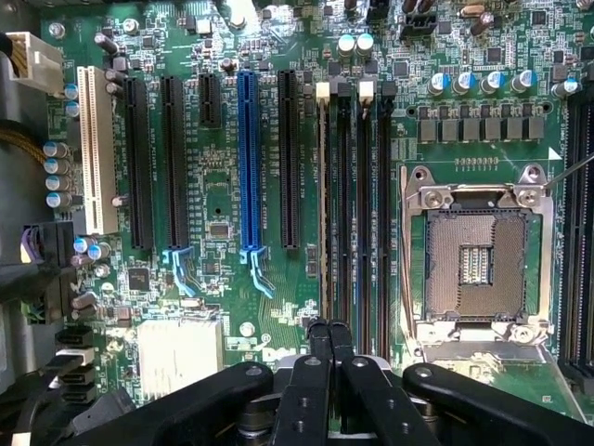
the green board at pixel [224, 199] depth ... 19.8cm
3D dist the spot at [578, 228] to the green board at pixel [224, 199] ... 18.2cm
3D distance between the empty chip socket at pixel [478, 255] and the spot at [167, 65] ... 19.3cm
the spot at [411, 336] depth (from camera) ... 19.3cm
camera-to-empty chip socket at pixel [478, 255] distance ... 18.9cm
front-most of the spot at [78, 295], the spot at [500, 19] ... the spot at [500, 19]
